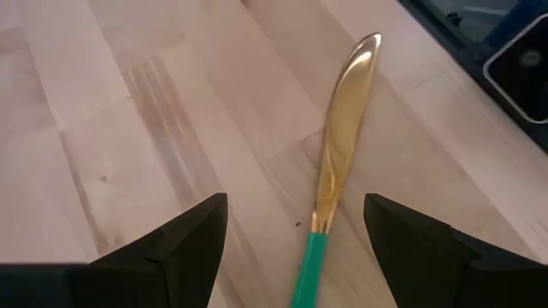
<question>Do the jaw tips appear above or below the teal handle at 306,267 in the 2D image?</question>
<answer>above</answer>
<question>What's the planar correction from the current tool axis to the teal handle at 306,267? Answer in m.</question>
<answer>0.004 to the right, 0.038 down</answer>
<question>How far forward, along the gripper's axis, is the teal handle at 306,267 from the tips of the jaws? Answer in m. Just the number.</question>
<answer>0.008</answer>
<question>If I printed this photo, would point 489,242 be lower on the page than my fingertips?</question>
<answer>yes</answer>
